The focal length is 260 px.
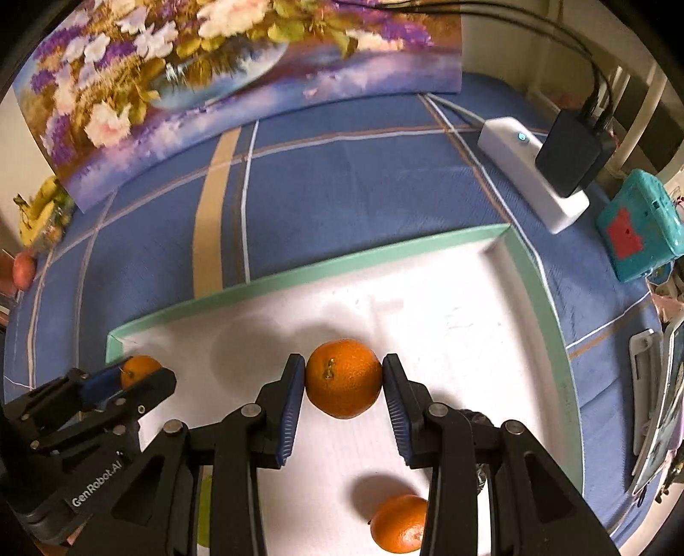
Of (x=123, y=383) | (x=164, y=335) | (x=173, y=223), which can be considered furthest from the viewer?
(x=173, y=223)

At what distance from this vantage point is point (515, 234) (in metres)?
0.13

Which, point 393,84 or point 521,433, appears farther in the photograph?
point 393,84

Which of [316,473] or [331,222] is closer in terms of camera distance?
[316,473]

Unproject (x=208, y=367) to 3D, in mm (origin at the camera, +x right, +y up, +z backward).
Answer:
(-86, -48, -151)

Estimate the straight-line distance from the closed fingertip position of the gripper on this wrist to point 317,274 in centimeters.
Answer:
5.0

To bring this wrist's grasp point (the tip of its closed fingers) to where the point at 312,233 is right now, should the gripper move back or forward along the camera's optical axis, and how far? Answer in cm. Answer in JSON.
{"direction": "forward", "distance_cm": 4.3}

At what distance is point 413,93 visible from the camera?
232 mm

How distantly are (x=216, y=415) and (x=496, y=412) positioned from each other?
0.17 meters

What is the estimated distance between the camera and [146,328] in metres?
0.15

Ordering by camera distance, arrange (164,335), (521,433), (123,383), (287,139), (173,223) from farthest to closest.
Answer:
(287,139) → (173,223) → (164,335) → (123,383) → (521,433)

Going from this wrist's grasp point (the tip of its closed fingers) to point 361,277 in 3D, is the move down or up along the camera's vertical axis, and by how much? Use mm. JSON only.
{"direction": "up", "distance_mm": 46}

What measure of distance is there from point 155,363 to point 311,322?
111 mm

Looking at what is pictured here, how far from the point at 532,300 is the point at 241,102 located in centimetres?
32.3

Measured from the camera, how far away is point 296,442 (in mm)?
130

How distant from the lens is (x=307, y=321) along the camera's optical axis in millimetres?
154

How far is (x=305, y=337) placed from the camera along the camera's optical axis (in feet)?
0.50

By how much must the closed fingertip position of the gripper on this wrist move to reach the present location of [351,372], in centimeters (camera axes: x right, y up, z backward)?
(0.3, 0.6, 3.1)

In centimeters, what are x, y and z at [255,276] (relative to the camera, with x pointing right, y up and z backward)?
(-5.7, 1.1, -16.8)

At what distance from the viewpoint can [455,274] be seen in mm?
153

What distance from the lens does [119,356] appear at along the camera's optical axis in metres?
0.14

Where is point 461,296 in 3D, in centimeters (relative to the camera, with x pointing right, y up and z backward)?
(7.4, -0.2, -14.9)

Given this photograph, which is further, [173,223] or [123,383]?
[173,223]

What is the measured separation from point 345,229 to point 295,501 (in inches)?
6.94

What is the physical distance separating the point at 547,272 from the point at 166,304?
0.938 ft

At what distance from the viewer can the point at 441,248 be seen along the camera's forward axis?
143 millimetres
